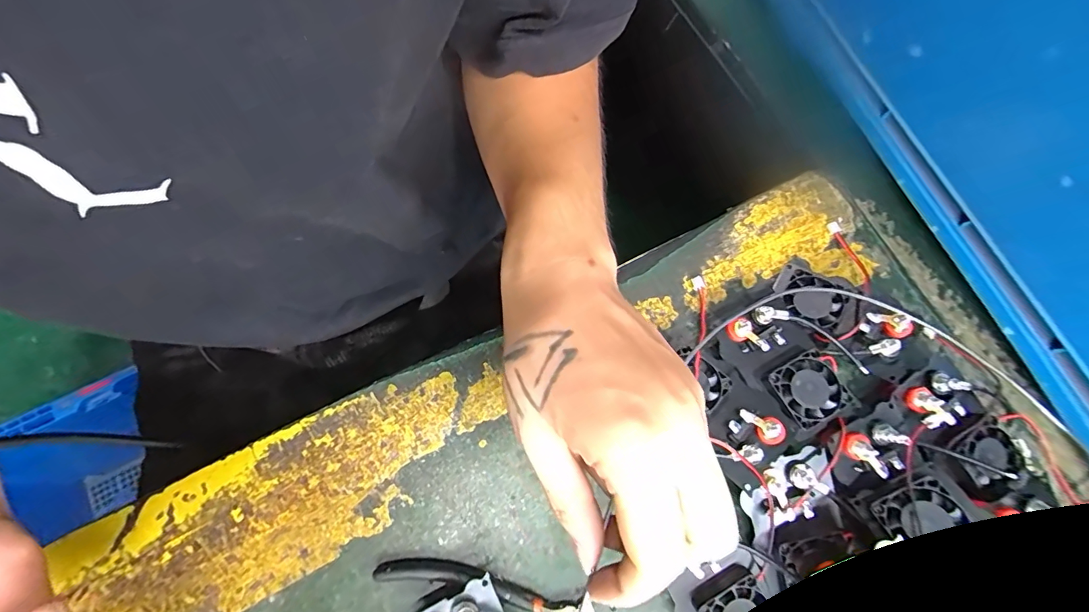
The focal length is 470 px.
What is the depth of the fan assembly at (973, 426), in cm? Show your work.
Opposite edges: (917, 372), (1002, 497)
True span ≈ 9.8 cm
Span in the image = √((1002 − 917)² + (497 − 372)²) = 151 px
Distance = focal length × true span ÷ span in the image = 470 × 9.8 ÷ 151 = 30.5 cm
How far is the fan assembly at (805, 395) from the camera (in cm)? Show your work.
Opposite edges: (782, 364), (824, 422)
True span ≈ 4.6 cm
Span in the image = √((824 − 782)² + (422 − 364)²) = 72 px
Distance = focal length × true span ÷ span in the image = 470 × 4.6 ÷ 72 = 30.0 cm
